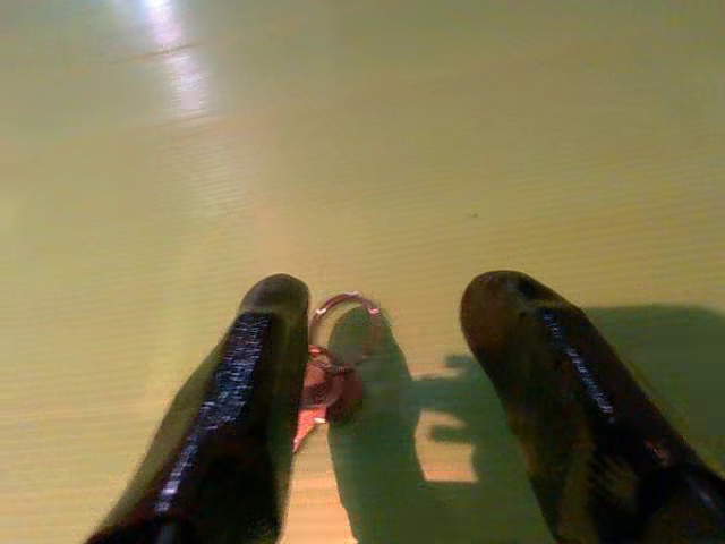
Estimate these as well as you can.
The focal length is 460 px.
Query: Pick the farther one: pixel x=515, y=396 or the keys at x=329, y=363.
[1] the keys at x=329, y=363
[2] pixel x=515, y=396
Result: 1
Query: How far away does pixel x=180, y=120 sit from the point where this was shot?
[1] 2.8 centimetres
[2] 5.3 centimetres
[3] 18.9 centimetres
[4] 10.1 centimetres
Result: 3
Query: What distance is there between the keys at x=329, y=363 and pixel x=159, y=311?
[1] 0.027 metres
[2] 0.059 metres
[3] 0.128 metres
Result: 2
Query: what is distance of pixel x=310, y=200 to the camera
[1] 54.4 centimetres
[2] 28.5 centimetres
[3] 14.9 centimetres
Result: 3
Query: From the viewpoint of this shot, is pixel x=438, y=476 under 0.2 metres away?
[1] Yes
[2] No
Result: 1
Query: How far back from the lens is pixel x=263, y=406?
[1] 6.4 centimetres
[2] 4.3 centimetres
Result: 1
